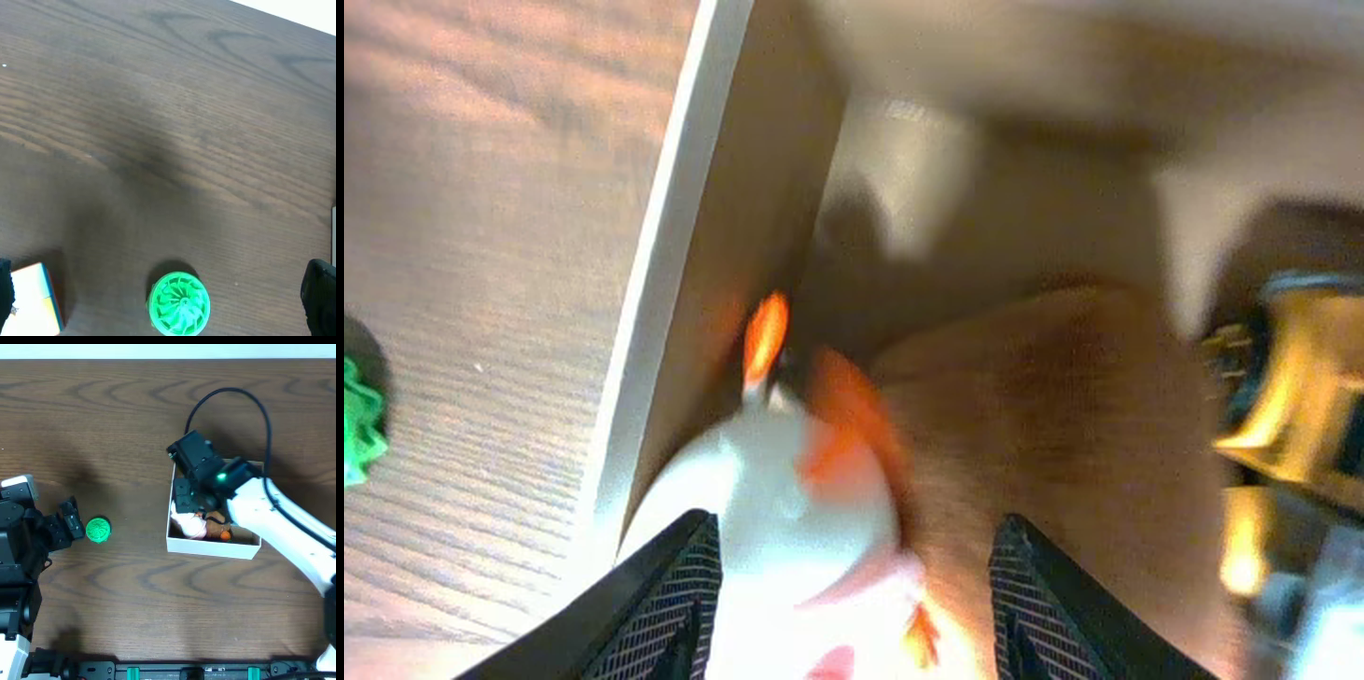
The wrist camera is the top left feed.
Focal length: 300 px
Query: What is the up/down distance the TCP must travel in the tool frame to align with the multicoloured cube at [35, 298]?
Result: Jog 10.0 centimetres down.
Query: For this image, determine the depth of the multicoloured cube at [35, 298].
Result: Roughly 20.8 centimetres.
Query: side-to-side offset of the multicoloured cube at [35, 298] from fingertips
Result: From here, 8.1 centimetres left.
